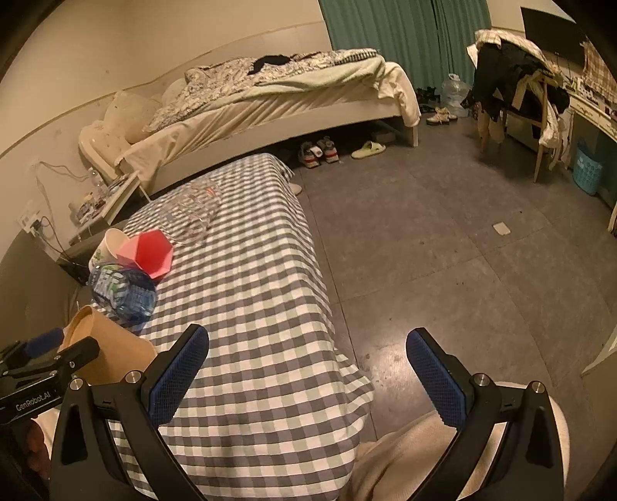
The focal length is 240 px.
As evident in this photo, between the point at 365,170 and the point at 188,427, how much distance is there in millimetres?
1409

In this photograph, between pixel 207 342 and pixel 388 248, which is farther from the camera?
pixel 388 248

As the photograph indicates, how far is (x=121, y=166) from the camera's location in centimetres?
111.0

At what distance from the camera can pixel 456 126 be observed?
1601 millimetres

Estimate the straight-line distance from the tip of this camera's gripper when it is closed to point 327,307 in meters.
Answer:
0.126

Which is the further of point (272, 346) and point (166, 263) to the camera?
point (166, 263)

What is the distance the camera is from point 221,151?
4.002 feet

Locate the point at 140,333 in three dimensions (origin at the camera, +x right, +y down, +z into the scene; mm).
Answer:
(-207, 90, 230)

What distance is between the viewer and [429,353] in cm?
8.1

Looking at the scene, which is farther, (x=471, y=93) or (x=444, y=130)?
(x=444, y=130)

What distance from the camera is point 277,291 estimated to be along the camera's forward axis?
228 mm

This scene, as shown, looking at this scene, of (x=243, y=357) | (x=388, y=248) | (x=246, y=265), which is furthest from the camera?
(x=388, y=248)

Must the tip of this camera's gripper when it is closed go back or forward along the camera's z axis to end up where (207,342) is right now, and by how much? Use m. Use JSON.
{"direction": "back", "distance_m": 0.027}

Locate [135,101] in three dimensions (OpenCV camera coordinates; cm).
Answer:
(-158.3, -145.9, 137.1)

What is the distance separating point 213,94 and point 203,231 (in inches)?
50.27

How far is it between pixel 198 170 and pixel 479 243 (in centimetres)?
152.6

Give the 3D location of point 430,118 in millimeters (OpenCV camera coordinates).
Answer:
(1074, -1250, 1621)

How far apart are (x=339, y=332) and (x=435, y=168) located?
1121 mm

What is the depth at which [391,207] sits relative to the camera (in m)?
1.045

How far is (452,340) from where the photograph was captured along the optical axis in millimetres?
600

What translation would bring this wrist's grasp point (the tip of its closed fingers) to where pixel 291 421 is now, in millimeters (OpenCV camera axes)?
(-14, 81, 16)

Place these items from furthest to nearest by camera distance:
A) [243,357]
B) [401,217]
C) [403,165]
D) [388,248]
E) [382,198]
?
[403,165]
[382,198]
[401,217]
[388,248]
[243,357]

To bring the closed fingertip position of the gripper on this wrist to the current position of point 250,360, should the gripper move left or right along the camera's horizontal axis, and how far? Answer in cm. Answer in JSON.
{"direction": "left", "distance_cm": 5.1}

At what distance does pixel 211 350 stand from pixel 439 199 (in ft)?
3.820

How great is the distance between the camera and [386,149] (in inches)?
56.64

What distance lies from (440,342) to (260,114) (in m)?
1.353

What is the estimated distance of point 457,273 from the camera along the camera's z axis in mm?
740
